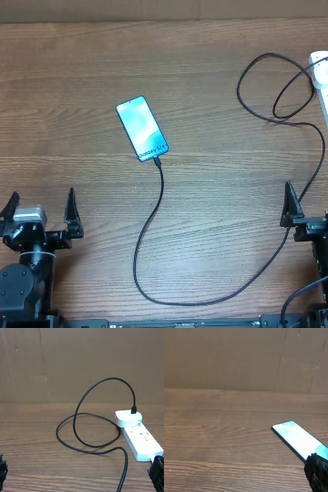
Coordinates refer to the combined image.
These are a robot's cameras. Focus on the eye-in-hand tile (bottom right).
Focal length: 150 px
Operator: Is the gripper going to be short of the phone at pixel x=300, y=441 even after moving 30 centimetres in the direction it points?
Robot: nope
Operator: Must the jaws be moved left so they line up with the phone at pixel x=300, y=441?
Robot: nope
